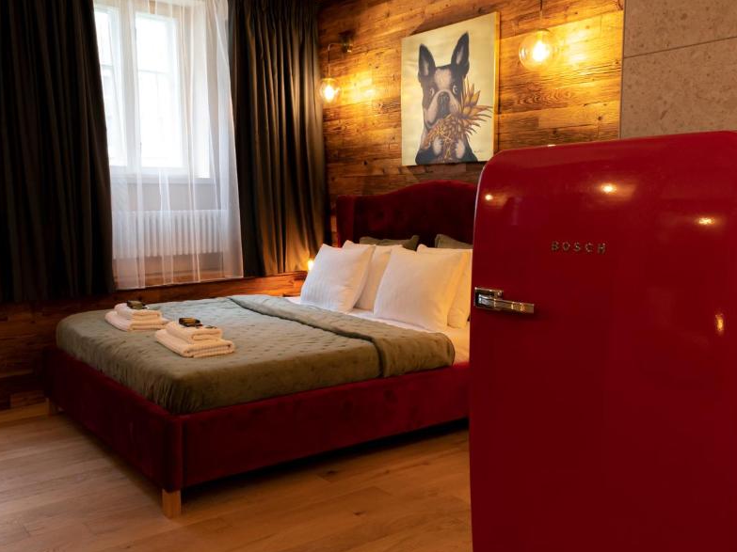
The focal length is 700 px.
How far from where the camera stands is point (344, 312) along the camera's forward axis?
3988 millimetres

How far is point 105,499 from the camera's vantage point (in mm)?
2758

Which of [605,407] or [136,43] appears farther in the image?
[136,43]

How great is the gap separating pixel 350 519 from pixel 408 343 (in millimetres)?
895

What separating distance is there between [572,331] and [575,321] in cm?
2

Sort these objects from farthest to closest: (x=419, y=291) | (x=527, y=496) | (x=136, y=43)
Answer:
(x=136, y=43)
(x=419, y=291)
(x=527, y=496)

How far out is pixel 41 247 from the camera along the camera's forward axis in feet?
12.6

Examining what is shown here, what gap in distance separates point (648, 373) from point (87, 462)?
2.64m

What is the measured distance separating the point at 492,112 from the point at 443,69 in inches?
18.9

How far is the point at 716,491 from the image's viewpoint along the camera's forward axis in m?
1.23

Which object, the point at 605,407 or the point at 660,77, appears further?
the point at 660,77

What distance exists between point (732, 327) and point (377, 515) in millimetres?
1710

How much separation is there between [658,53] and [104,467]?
2708 mm

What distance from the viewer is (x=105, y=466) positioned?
3.09 m

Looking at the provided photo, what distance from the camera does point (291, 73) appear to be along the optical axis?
493cm

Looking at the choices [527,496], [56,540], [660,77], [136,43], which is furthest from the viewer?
[136,43]

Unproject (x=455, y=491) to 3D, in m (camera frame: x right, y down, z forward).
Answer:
(0.34, 0.86, 2.80)

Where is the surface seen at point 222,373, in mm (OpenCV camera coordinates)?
(-564, 378, 2693)

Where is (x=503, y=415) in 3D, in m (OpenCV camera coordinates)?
(0.31, 0.32, 1.60)

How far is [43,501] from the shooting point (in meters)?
2.74

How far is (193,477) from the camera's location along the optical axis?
2.61m

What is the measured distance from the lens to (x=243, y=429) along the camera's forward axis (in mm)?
2707

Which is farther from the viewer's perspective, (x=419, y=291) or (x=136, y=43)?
(x=136, y=43)
